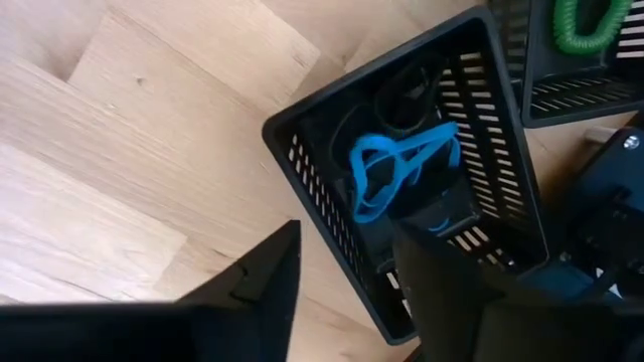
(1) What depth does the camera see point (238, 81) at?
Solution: Maybe 18.3 centimetres.
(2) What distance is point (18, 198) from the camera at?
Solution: Close to 18.5 centimetres.
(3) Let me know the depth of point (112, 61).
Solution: That's 17.0 centimetres.
